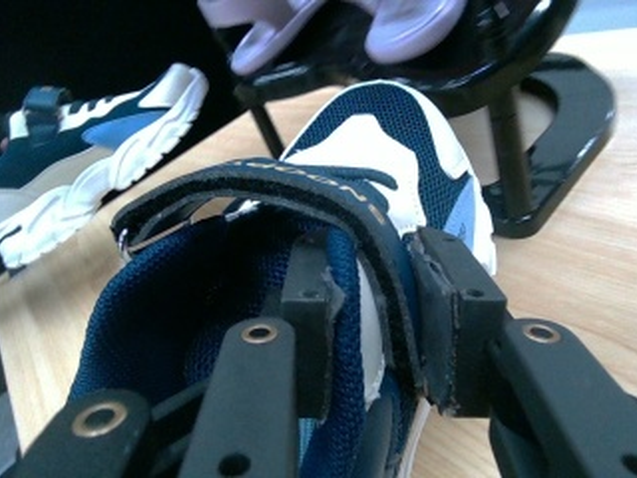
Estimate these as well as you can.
### camera to the spot at pixel (405, 389) distance pls
A. 13.4 cm
B. 19.0 cm
C. 26.8 cm
D. 9.5 cm
D. 9.5 cm

### How far from the camera would you say the spot at pixel (395, 32) is?
A. 10.0 cm
B. 21.9 cm
C. 14.8 cm
D. 6.7 cm
B. 21.9 cm

### How far off is the spot at pixel (494, 144) from whoever took this picture?
A. 36.9 cm
B. 22.9 cm
B. 22.9 cm

